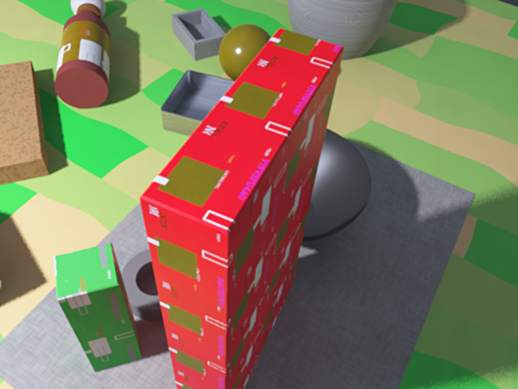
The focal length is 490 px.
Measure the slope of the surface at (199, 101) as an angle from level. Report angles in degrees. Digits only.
0
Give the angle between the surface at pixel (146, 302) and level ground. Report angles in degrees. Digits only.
0
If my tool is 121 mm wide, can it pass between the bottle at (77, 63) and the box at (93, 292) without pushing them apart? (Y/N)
Y
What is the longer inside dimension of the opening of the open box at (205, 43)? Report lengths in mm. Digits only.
62
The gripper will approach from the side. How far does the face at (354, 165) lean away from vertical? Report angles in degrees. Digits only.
28
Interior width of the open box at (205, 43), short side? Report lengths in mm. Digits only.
34
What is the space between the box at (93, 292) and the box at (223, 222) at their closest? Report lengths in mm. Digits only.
43
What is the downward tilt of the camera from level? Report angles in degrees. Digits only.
49
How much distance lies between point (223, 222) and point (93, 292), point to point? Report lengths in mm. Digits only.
148
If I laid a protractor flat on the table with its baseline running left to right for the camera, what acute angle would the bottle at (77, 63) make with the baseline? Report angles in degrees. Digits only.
80
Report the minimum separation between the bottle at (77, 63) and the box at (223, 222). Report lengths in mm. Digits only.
259
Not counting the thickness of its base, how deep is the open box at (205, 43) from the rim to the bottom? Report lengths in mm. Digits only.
19
